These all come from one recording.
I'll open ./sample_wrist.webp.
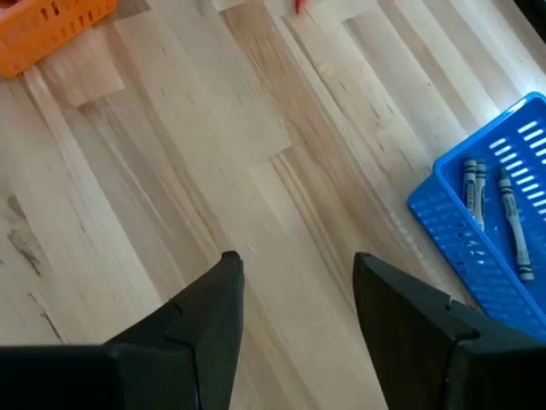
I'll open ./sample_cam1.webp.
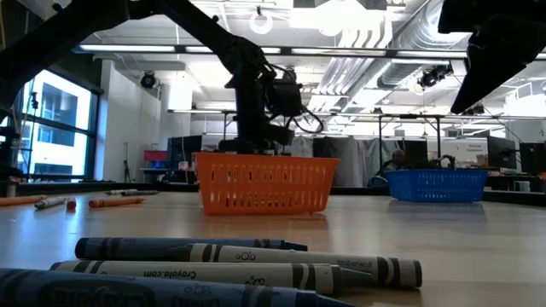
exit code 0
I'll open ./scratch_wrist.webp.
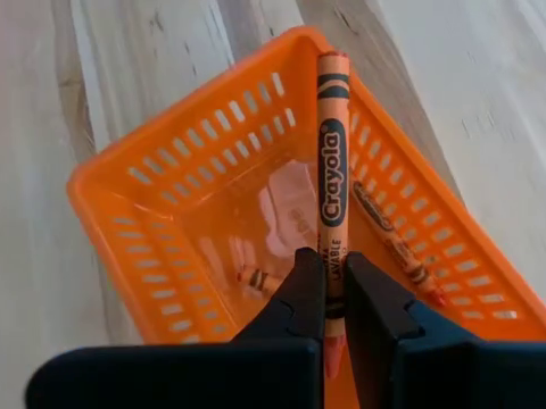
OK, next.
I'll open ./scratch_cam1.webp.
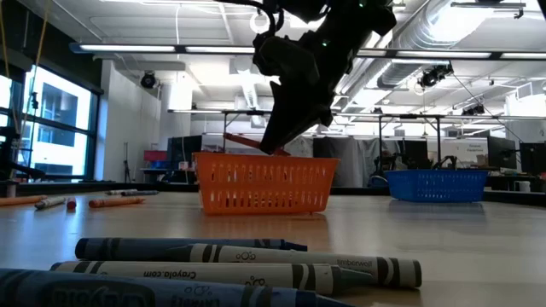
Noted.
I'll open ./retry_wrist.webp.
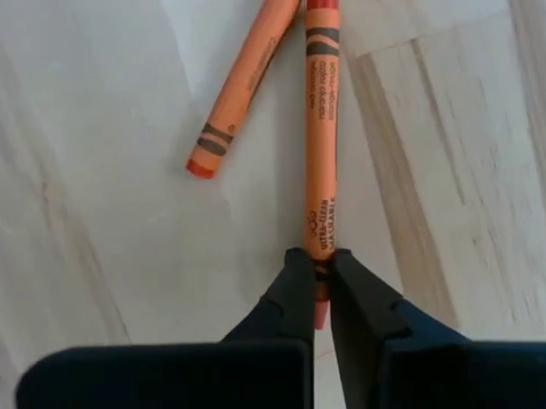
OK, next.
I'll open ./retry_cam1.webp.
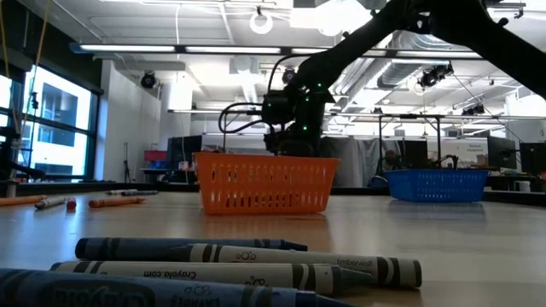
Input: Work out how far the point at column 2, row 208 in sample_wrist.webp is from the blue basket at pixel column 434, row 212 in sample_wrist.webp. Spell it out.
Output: Twenty-seven centimetres
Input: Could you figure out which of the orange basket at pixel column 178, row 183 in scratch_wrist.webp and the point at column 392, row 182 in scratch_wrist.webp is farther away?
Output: The orange basket at pixel column 178, row 183 in scratch_wrist.webp
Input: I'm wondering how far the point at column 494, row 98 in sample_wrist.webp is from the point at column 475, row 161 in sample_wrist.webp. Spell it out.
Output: Eight centimetres
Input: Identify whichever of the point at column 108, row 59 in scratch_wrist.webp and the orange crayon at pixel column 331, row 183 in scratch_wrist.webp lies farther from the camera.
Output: The point at column 108, row 59 in scratch_wrist.webp
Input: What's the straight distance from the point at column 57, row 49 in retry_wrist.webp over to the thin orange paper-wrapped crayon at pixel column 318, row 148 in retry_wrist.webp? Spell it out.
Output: Eight centimetres
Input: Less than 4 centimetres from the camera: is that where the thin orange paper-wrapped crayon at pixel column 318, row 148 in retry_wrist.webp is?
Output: No
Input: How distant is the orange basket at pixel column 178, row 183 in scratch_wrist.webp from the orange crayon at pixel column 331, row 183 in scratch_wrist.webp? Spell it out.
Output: Ten centimetres
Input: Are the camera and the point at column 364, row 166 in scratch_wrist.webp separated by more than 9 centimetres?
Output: Yes
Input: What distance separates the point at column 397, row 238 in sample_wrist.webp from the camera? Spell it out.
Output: Twenty-six centimetres
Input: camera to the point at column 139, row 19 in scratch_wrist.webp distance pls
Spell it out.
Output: Twenty-three centimetres
